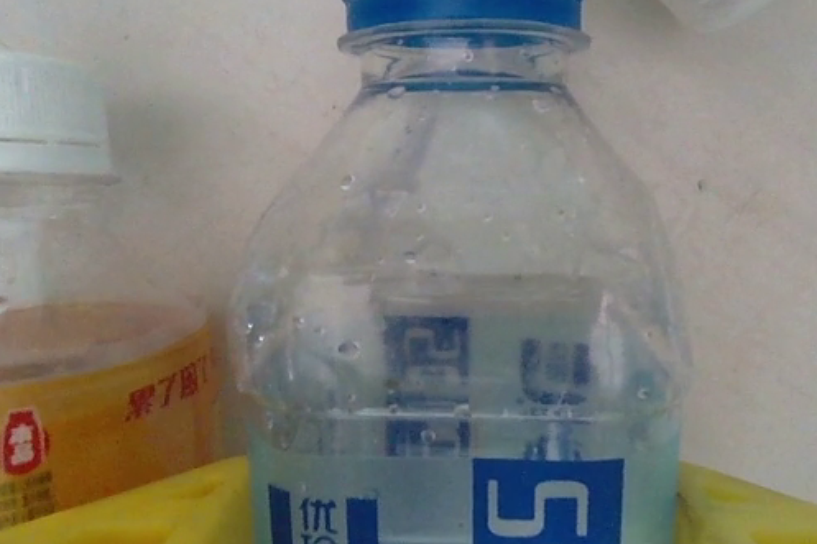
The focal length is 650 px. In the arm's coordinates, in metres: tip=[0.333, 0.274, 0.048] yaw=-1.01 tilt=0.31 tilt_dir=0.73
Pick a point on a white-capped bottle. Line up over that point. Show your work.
White-capped bottle: pixel (28, 359)
Spot straight below the gripper: (461, 490)
Gap right in the image ≈ -0.057 m
Gap up in the image ≈ 0.022 m
Image right, in the arm's axes = (cos(yaw), sin(yaw)) = (cos(-1.01), sin(-1.01)) = (0.532, -0.847)
Image up, in the arm's axes = (-sin(yaw), cos(yaw)) = (0.847, 0.532)
Move = gap right × image right + gap up × image up = -0.057 × (0.532, -0.847) + 0.022 × (0.847, 0.532) = (-0.012, 0.060) m
New position = tip + move = (0.333, 0.274) + (-0.012, 0.060) = (0.321, 0.334) m
Length of the move = √((-0.012)² + 0.060²) = 0.061 m
Lined up already (within 0.02 m)? 0.061 ≥ 0.02, so no
